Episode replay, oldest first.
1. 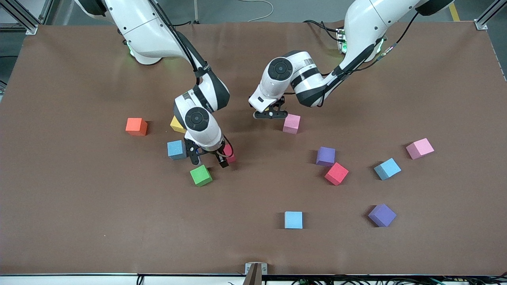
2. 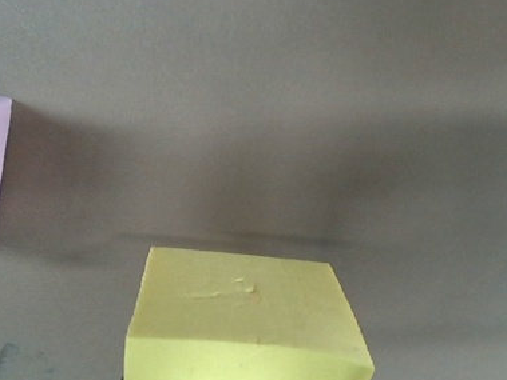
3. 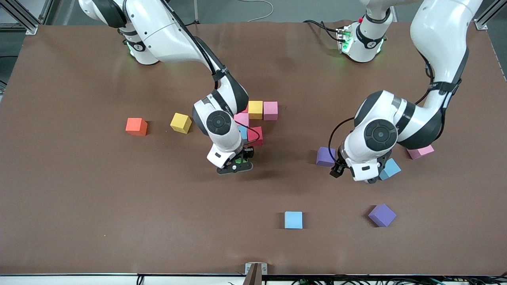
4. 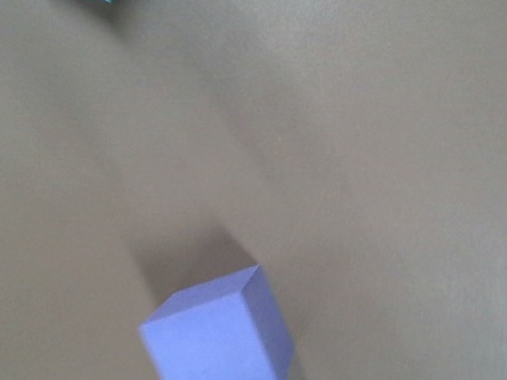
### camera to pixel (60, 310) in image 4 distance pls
0.349 m.

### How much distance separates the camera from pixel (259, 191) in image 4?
0.317 m.

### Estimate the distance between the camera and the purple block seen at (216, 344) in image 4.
0.268 m.

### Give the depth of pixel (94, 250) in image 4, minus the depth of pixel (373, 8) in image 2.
0.141 m.

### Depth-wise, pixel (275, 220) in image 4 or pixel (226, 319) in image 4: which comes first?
Pixel (226, 319) in image 4.

